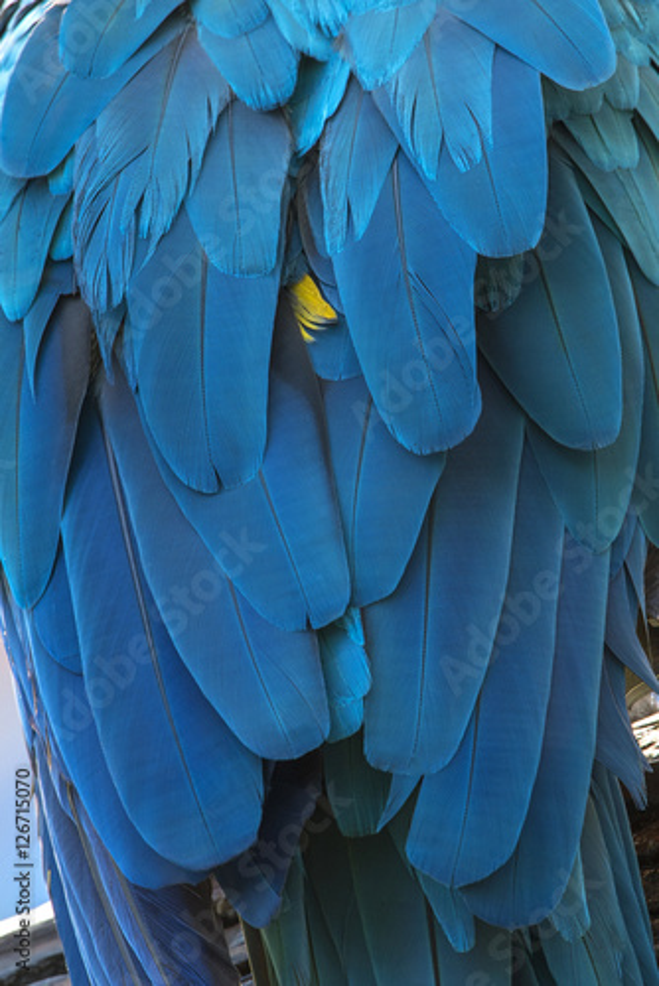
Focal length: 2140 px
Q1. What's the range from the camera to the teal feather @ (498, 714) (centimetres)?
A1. That's 56.9 cm.

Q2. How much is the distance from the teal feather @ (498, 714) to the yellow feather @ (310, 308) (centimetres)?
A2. Best guess: 12.6 cm.

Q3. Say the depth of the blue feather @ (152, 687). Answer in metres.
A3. Somewhere near 0.570 m.

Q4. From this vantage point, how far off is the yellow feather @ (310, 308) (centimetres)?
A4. Somewhere near 60.1 cm.

